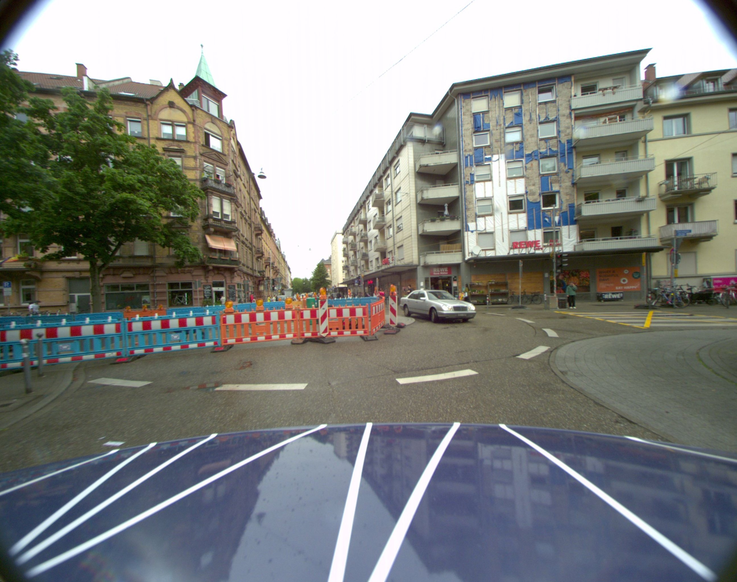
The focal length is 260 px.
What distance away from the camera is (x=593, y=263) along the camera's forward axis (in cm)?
1932

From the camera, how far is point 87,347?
10515mm

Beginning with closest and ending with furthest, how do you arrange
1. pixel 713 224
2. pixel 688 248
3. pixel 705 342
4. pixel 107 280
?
pixel 705 342
pixel 713 224
pixel 688 248
pixel 107 280

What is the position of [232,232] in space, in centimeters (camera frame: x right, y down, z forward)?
(-1318, -582, 2474)

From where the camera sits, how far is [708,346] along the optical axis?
21.1ft

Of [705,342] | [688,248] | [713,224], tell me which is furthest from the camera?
[688,248]

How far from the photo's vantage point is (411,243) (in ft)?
74.7

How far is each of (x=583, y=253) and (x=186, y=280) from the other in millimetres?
31218

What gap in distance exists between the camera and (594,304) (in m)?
17.9

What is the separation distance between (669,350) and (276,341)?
32.4 ft

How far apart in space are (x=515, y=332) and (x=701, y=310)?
40.9 feet

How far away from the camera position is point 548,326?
1018 centimetres

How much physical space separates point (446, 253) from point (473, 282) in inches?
125

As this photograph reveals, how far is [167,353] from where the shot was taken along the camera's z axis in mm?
6911

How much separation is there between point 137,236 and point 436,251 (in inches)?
890

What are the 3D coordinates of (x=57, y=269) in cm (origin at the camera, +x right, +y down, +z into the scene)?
(-2495, -197, 2068)

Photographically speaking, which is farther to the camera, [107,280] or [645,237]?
[107,280]

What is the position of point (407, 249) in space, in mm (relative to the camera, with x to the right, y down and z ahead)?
(3403, -4081, 23780)

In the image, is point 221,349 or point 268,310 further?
point 268,310

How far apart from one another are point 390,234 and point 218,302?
60.0ft

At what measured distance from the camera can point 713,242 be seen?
18.1 m

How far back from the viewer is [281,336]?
32.0 feet

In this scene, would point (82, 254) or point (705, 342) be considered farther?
point (82, 254)
